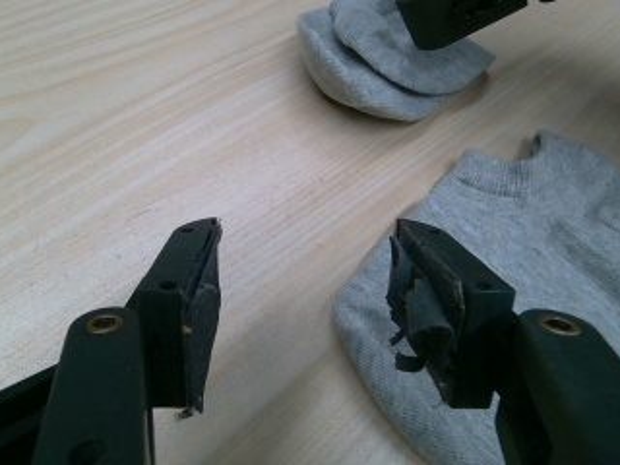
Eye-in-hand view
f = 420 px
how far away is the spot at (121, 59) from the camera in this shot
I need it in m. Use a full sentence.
Looking through the camera, the spot at (121, 59) is about 0.173 m away.
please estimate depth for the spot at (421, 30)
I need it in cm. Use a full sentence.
The spot at (421, 30) lies at roughly 16.6 cm from the camera.
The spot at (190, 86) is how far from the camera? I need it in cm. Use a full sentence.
The spot at (190, 86) has a depth from the camera of 17.3 cm.
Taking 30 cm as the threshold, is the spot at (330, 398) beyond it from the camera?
no
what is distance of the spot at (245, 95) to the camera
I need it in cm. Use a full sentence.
Seen from the camera, the spot at (245, 95) lies at a depth of 17.7 cm.
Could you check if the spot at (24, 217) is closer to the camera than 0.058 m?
no
